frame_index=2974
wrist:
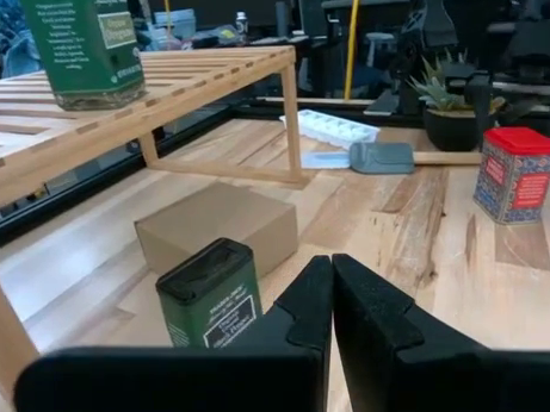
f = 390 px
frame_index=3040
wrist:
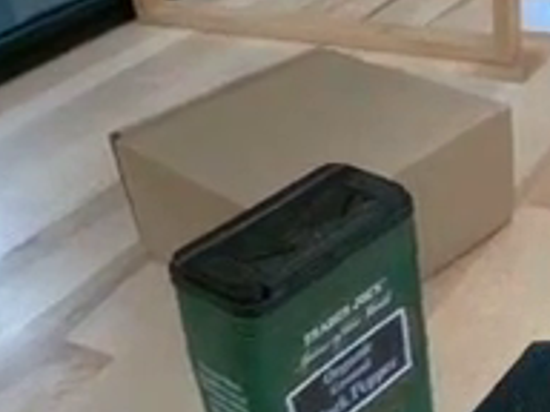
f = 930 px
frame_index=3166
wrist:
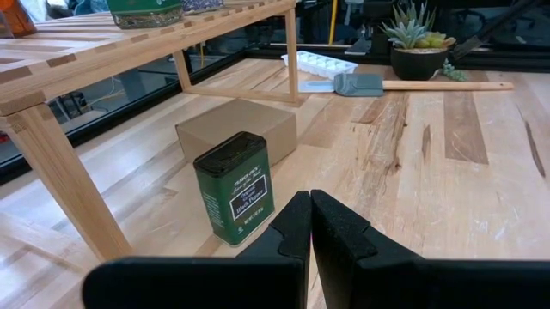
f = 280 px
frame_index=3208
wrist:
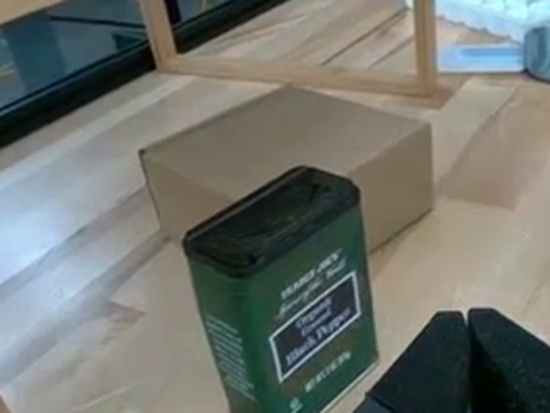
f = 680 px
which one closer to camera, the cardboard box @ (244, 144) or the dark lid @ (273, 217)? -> the dark lid
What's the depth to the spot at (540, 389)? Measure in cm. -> 7.1 centimetres
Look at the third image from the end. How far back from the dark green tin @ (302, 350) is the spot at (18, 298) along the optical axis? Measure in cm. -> 15.5 centimetres
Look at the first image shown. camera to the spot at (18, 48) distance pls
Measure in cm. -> 123.3 centimetres
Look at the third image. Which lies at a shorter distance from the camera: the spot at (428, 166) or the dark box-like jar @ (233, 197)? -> the dark box-like jar @ (233, 197)
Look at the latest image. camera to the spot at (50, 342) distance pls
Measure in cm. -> 33.3 centimetres
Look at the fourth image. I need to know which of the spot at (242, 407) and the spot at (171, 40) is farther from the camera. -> the spot at (171, 40)
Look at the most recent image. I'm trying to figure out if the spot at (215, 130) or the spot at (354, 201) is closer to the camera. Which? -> the spot at (354, 201)
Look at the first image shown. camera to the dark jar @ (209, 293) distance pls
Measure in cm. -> 23.2 centimetres
